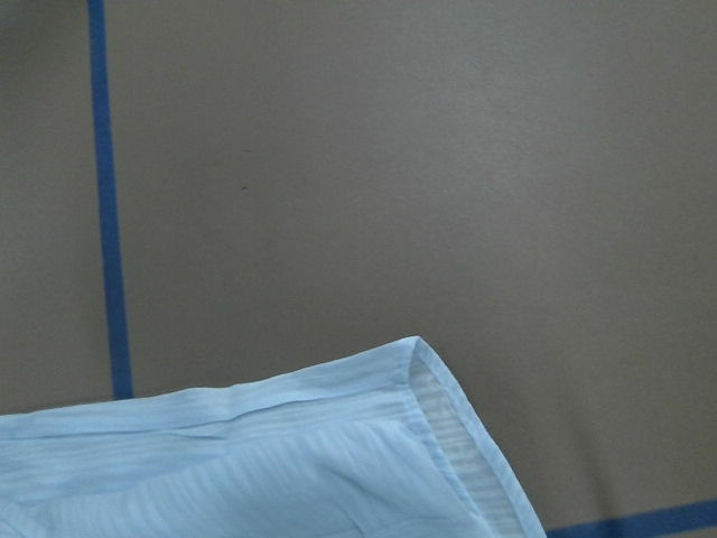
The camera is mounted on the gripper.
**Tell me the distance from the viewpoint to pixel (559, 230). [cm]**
24.6 centimeters

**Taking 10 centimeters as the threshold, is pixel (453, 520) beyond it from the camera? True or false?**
true

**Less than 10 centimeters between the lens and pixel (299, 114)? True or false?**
false

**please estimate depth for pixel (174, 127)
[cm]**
28.4 centimeters

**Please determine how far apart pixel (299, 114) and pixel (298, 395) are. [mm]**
146 millimeters

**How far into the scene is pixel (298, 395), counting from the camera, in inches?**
9.4 inches

